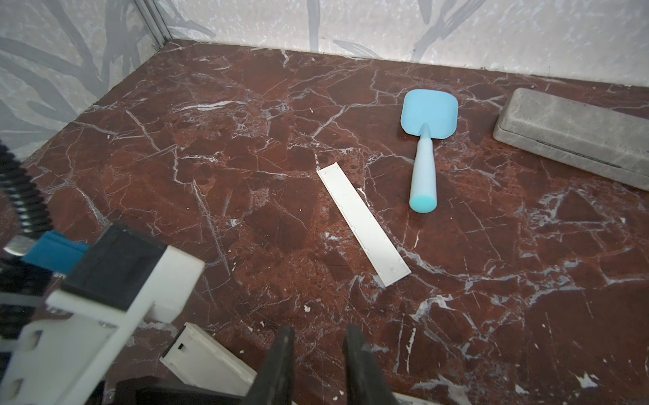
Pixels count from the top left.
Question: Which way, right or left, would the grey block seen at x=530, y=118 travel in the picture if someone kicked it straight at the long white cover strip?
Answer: left

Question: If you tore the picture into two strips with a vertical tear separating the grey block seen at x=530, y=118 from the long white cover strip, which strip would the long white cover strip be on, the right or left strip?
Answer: left

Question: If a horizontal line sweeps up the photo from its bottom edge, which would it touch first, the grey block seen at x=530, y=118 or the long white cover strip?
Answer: the long white cover strip

